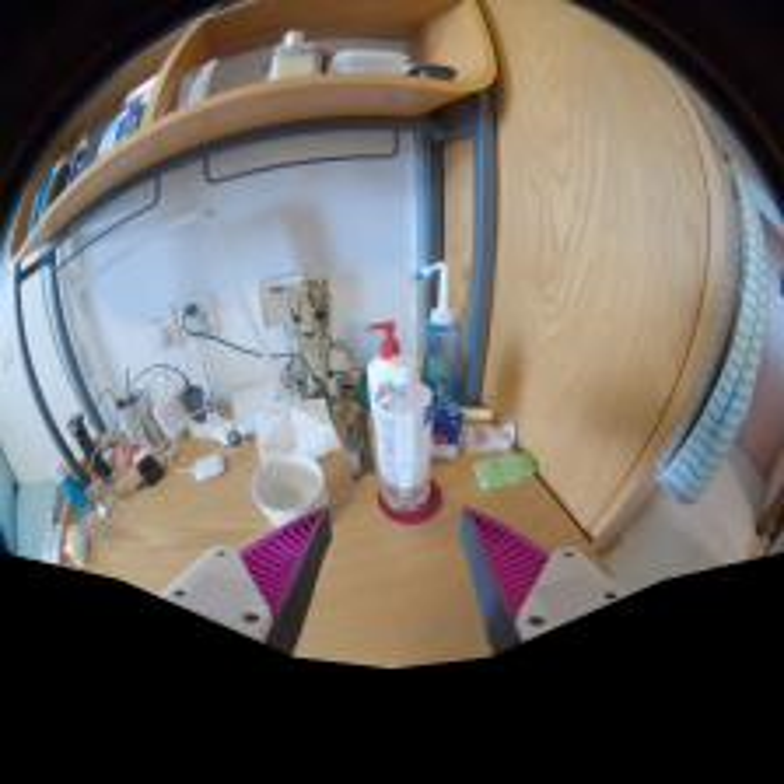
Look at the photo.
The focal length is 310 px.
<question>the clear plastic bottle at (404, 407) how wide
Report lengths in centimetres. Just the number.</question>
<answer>4.7</answer>
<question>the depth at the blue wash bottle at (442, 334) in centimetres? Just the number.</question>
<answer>47.8</answer>
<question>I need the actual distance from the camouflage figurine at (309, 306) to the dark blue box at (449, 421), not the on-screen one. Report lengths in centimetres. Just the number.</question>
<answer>27.9</answer>
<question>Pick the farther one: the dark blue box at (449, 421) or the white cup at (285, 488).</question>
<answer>dark blue box</answer>
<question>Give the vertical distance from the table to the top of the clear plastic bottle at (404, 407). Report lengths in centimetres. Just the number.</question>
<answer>20.2</answer>
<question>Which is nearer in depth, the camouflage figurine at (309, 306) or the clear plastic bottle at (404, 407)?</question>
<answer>clear plastic bottle</answer>
